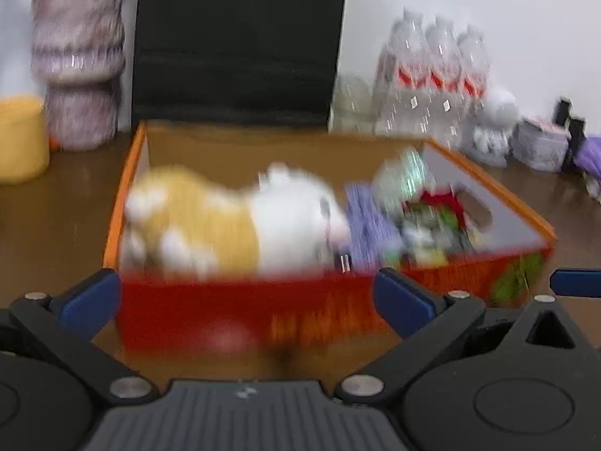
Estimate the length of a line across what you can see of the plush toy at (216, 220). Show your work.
True span: about 13.2 cm
Endpoints: (127, 223), (346, 217)
Apparent span = sqrt((346 - 127)^2 + (223 - 217)^2) = 219 px
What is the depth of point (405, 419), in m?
0.049
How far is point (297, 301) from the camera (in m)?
0.207
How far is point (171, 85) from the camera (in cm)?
47.3
